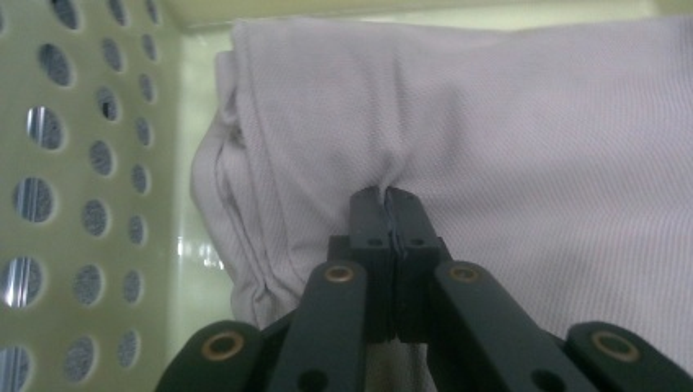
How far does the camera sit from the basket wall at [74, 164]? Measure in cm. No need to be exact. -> 8 cm, roughly.
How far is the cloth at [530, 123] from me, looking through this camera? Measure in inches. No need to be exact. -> Somewhere near 4 in.
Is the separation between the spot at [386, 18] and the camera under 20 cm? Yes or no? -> Yes.
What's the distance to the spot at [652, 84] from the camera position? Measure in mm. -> About 117 mm.
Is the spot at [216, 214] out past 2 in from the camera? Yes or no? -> Yes.
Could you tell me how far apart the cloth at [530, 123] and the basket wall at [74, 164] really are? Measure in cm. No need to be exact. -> Straight line: 12 cm.
